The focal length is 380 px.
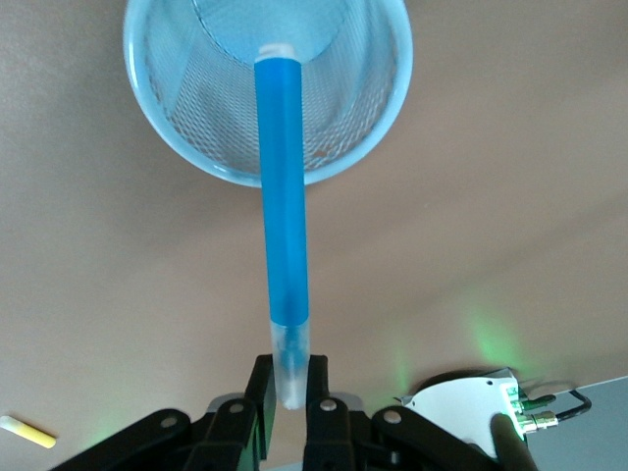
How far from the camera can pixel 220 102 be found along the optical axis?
6.80 inches

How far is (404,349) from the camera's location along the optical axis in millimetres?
501

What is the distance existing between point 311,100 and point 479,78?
11.2cm

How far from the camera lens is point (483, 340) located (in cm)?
49.4

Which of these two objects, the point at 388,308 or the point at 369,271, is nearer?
the point at 369,271

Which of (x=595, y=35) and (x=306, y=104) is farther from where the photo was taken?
(x=595, y=35)

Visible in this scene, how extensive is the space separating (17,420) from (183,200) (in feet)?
1.868

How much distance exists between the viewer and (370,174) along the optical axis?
27.7 centimetres

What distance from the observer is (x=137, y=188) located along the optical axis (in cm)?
27.3

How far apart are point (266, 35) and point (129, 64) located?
105 mm

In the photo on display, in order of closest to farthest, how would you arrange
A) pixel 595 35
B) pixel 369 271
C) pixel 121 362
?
pixel 595 35 < pixel 369 271 < pixel 121 362

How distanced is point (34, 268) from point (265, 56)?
326mm

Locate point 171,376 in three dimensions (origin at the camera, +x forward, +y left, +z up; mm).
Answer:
(510, 196, -188)

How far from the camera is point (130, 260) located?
32.9cm

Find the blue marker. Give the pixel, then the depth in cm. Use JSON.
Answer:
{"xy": [283, 211], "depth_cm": 12.5}

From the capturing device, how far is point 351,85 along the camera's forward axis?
0.167 m

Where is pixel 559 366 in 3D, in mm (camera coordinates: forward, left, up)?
(584, -378, -201)

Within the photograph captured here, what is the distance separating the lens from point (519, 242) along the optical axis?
1.144 ft

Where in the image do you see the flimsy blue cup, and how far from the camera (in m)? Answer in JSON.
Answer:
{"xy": [212, 157], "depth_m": 0.149}
